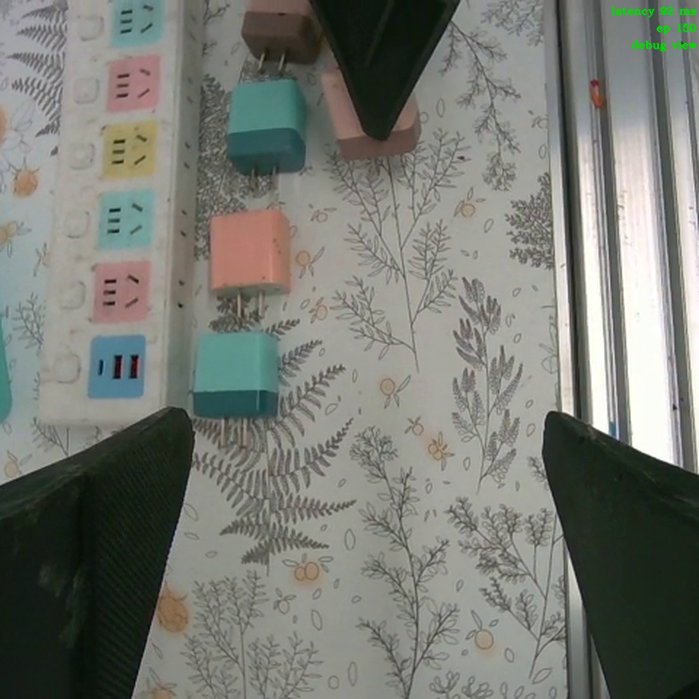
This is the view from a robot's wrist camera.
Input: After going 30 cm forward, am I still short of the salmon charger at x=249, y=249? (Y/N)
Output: N.
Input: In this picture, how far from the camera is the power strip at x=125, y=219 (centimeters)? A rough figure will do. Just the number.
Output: 32
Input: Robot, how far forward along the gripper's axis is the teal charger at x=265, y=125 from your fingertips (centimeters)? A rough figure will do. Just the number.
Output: 22
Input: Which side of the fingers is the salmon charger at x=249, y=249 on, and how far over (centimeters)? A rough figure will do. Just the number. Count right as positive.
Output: -6
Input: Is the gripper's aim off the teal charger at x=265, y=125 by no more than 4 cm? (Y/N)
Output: N.
